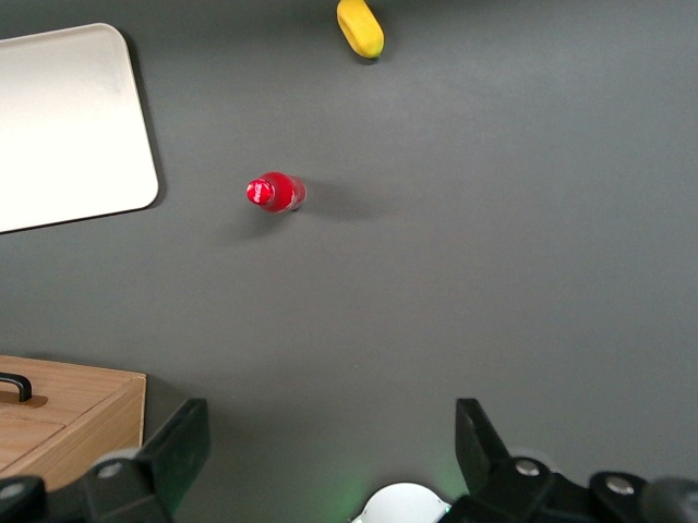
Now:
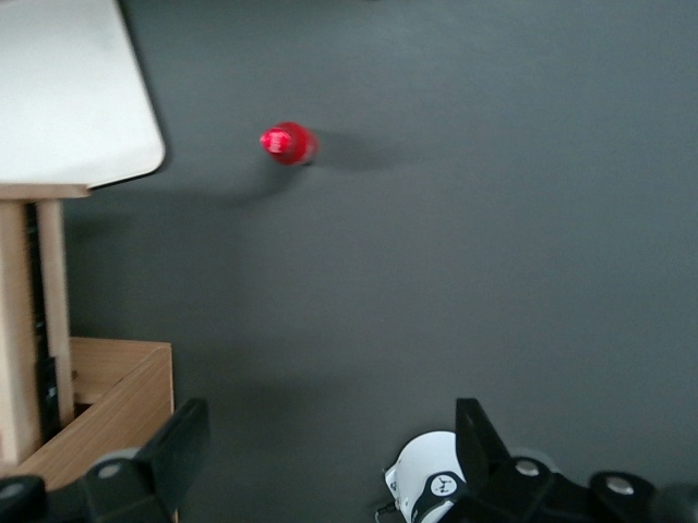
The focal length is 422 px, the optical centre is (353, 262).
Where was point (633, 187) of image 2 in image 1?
[603, 254]
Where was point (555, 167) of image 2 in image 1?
[530, 229]
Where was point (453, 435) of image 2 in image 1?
[421, 488]
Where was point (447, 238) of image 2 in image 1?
[424, 290]
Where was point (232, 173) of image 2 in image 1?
[221, 214]
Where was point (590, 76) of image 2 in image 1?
[564, 148]
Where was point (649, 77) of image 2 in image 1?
[619, 153]
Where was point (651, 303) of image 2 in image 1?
[620, 367]
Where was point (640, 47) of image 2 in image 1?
[610, 125]
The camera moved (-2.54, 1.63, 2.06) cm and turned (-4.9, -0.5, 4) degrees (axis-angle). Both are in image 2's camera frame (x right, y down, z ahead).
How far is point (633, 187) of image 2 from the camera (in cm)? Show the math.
Same point in image 1: (603, 254)
Lens distortion: small
Corrected for the turn = (603, 254) rotated by (4.9, 0.5, -4) degrees = (607, 200)
Parallax in x = 607 − 633 = -26 px
Pixels from centre = 607 − 353 = 254 px
Depth = (focal length × move right − pixels from centre × move ahead) ÷ parallax = (422 × (-2.54) − 254 × 2.06) ÷ (-26) = (-1071.88 − 523.24) ÷ (-26) = -1595.12 ÷ (-26) = 61.4 cm
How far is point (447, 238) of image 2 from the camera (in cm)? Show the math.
Same point in image 1: (424, 290)
Lens distortion: small
Corrected for the turn = (424, 290) rotated by (4.9, 0.5, -4) degrees = (428, 249)
Parallax in x = 428 − 447 = -19 px
Pixels from centre = 428 − 353 = 75 px
Depth = (focal length × move right − pixels from centre × move ahead) ÷ parallax = (422 × (-2.54) − 75 × 2.06) ÷ (-19) = (-1071.88 − 154.5) ÷ (-19) = -1226.38 ÷ (-19) = 64.5 cm
